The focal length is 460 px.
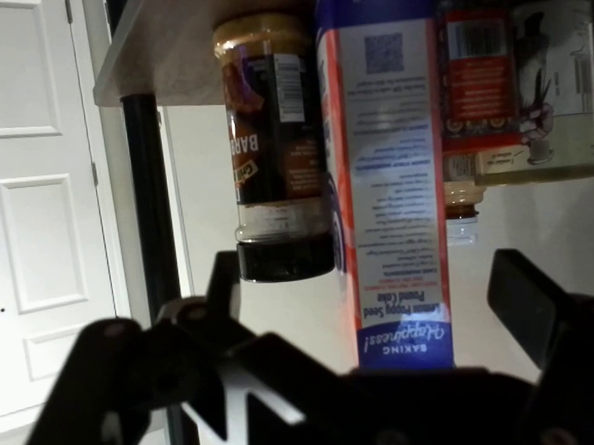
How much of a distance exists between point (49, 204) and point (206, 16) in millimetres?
2139

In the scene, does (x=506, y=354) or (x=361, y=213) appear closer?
(x=361, y=213)

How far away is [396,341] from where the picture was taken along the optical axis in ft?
0.601

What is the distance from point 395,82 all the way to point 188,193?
1.436 m

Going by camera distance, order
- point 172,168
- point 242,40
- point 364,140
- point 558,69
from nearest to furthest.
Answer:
point 364,140 < point 242,40 < point 558,69 < point 172,168

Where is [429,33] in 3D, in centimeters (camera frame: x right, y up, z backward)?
(5.0, 7.1, -17.6)

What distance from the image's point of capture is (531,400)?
0.260 feet

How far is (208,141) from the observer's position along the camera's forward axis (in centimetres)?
136.0

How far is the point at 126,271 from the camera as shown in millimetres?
2251

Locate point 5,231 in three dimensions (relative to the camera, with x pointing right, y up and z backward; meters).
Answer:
(-1.276, -0.037, -1.991)

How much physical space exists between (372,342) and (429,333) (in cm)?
2.3

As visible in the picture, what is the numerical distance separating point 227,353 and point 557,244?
1.547 feet

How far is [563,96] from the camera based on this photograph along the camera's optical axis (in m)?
0.262

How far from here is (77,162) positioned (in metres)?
2.129

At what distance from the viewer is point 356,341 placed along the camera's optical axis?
0.184m

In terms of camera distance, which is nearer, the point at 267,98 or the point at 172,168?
the point at 267,98

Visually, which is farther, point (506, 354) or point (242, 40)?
point (506, 354)

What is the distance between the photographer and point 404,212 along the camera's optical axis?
179 millimetres

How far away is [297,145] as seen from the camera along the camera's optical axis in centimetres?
24.0

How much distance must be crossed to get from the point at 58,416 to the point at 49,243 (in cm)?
227.5

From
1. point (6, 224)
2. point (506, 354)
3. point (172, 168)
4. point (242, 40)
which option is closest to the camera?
point (242, 40)

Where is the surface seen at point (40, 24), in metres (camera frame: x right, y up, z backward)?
(-1.141, 0.879, -2.032)

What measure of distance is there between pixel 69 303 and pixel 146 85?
2071 millimetres
